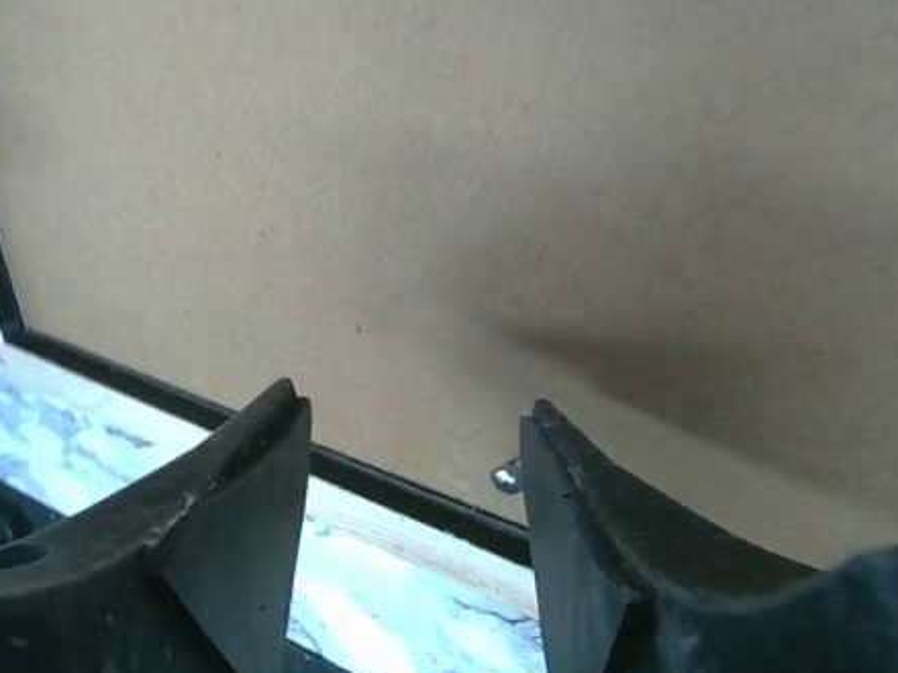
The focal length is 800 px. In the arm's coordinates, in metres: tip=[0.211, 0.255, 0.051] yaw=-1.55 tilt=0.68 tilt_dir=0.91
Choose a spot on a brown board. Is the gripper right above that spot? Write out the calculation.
Brown board: pixel (558, 88)
Spot straight below the gripper: (490, 354)
Offset right in the image ≈ 0.014 m
Offset up in the image ≈ 0.057 m
Image right, in the arm's axes = (cos(yaw), sin(yaw)) = (cos(-1.55), sin(-1.55)) = (0.021, -1.000)
Image up, in the arm's axes = (-sin(yaw), cos(yaw)) = (1.000, 0.021)
Move = offset right * image right + offset up * image up = 0.014 * (0.021, -1.000) + 0.057 * (1.000, 0.021) = (0.057, -0.013) m
Goal = tip + move = (0.211, 0.255) + (0.057, -0.013) = (0.268, 0.242) m
Distance to move = sqrt(0.057^2 + (-0.013)^2) = 0.058 m
Lined up (within 0.02 m)? 0.058 >= 0.02, so no
